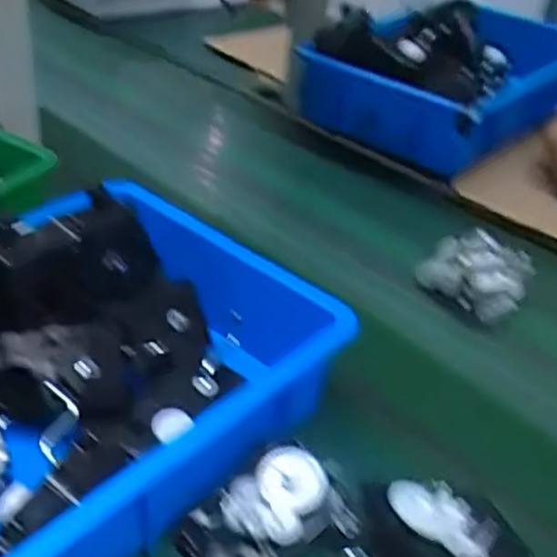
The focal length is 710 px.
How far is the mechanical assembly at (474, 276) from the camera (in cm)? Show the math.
Endpoints: (436, 245), (524, 298)
Physical size ≈ 10.2 cm
Apparent size = √((524 - 436)² + (298 - 245)²) = 103 px
Distance = focal length × physical size / apparent size = 710 × 10.2 / 103 = 70.3 cm
